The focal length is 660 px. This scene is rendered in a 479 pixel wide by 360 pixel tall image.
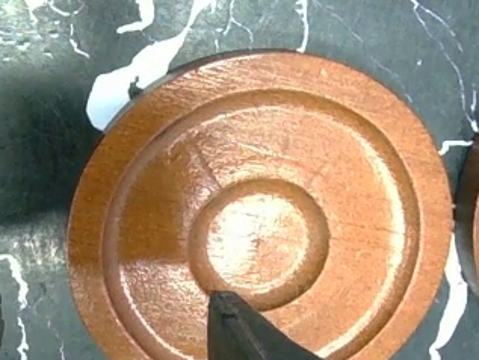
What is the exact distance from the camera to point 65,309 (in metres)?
0.192

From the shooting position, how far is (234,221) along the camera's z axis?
0.187m

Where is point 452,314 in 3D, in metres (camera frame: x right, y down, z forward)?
(0.066, 0.043, 0.218)

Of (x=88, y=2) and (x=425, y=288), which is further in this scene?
(x=425, y=288)

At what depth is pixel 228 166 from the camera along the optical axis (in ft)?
0.595

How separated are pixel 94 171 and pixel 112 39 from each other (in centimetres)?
3.5

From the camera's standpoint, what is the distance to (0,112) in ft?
0.567

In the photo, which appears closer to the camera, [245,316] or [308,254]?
[245,316]

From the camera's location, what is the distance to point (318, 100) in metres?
0.180

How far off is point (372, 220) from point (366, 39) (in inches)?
1.96

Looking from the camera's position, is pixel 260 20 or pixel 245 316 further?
pixel 260 20

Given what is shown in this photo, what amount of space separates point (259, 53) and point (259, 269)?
0.062 metres

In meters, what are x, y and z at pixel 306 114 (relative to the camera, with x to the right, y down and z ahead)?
(0.017, -0.017, 0.181)

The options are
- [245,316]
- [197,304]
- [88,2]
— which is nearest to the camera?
[245,316]

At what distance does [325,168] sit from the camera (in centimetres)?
18.7

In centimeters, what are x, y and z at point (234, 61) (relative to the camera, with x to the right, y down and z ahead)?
(-0.2, -3.0, 17.3)

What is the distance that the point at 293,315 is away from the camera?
0.650ft

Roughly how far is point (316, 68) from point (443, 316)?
9.4 centimetres

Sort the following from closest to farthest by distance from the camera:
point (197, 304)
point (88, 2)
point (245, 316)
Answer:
point (245, 316) → point (88, 2) → point (197, 304)

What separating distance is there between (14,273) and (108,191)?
0.041 metres

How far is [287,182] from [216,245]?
1.05 inches

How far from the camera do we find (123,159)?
173 millimetres

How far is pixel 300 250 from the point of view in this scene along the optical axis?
0.194 m
